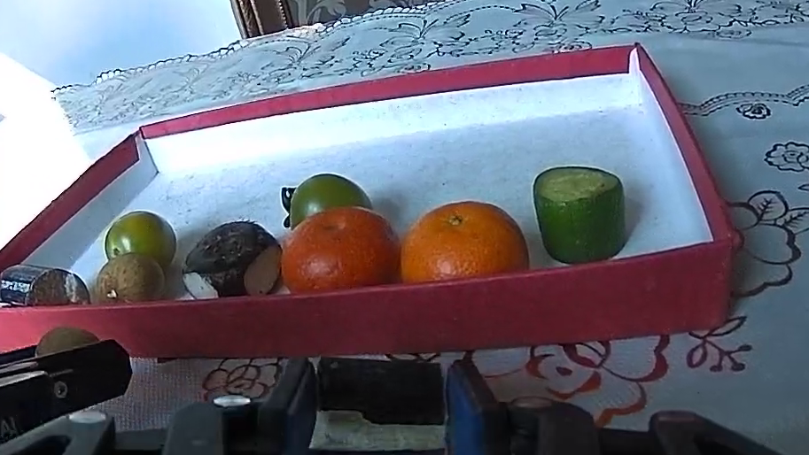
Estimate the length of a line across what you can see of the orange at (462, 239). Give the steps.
Physical size ≈ 4.0 cm
Opposite edges: (401, 246), (522, 233)
Size in the image = √((522 - 401)² + (246 - 233)²) = 122 px
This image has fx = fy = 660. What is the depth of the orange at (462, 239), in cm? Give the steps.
Depth = focal length × physical size / size in the image = 660 × 4.0 / 122 = 21.6 cm
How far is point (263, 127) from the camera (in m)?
0.388
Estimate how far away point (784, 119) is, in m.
0.284
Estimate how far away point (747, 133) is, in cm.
28.2
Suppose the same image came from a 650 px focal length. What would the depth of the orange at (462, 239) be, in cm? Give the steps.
Depth = focal length × physical size / size in the image = 650 × 4.0 / 122 = 21.3 cm
